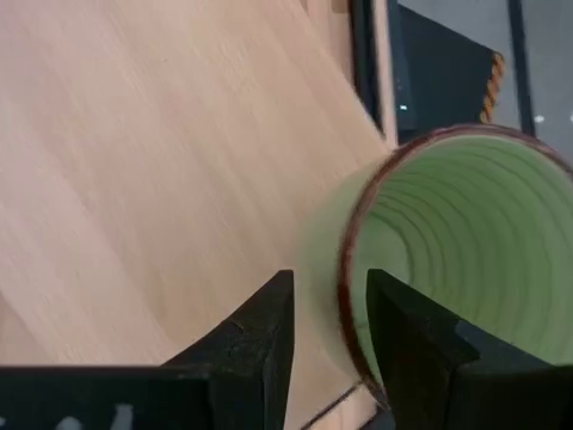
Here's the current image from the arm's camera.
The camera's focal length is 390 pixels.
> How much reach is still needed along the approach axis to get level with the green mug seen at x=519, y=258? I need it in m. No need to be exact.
0.03 m.
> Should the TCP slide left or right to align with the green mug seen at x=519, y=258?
Right.
